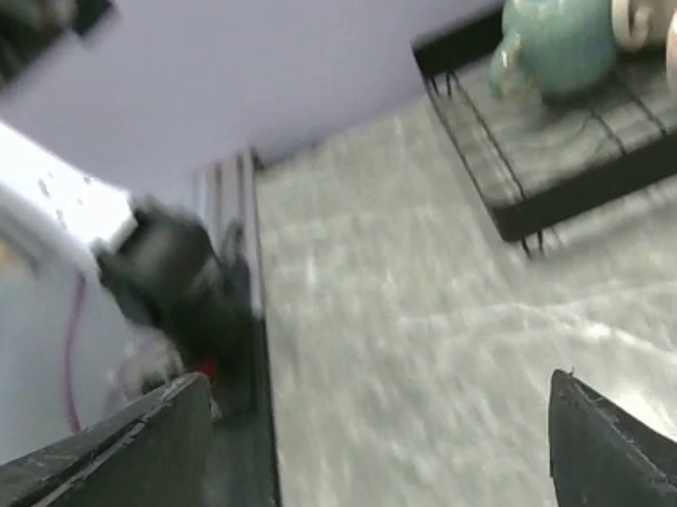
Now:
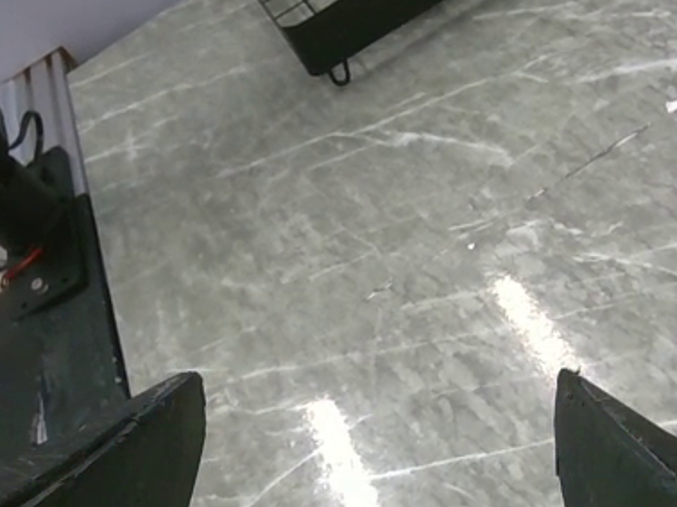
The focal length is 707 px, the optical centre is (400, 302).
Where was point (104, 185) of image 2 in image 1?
[280, 305]
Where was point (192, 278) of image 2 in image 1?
[359, 433]
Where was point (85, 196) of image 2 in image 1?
[260, 315]
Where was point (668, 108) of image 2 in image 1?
out of view
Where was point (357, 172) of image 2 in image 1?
[541, 356]
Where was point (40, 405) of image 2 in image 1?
out of view
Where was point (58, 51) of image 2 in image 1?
[248, 149]
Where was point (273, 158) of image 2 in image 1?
[453, 318]
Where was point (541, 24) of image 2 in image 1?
out of view
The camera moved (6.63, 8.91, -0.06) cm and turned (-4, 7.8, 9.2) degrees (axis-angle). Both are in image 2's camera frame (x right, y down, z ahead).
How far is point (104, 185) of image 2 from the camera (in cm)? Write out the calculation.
Same point in image 1: (280, 305)
Lens distortion: small
Without the rotation = (280, 305) rotated by (4, -7.8, -9.2) degrees = (176, 283)
Disparity in y = 283 - 185 = 98 px
Pixels from centre = 283 - 302 = -19 px
Depth = (focal length * move down - pixels from centre * move ahead) / disparity = (707 * 8.91 - (-19) * (-0.06)) / 98 = (6299.37 - 1.14) / 98 = 6298.23 / 98 = 64.3 cm
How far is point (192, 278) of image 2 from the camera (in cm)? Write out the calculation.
Same point in image 1: (359, 433)
Lens distortion: small
Without the rotation = (359, 433) rotated by (4, -7.8, -9.2) degrees = (280, 397)
Disparity in y = 397 - 278 = 119 px
Pixels from centre = 397 - 302 = 95 px
Depth = (focal length * move down - pixels from centre * move ahead) / disparity = (707 * 8.91 - 95 * (-0.06)) / 119 = (6299.37 - (-5.7)) / 119 = 6305.07 / 119 = 53.0 cm
